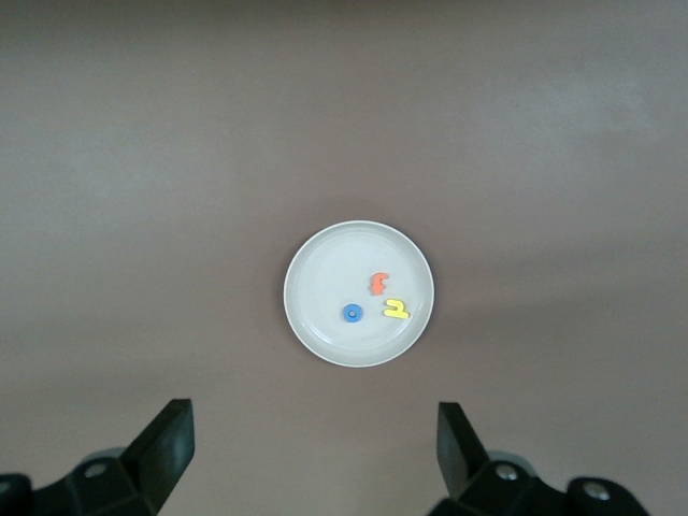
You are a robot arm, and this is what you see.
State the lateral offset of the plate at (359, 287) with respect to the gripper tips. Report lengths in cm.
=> Right by 3.2 centimetres.
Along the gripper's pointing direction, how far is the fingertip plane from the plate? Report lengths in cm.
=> 40.4 centimetres.
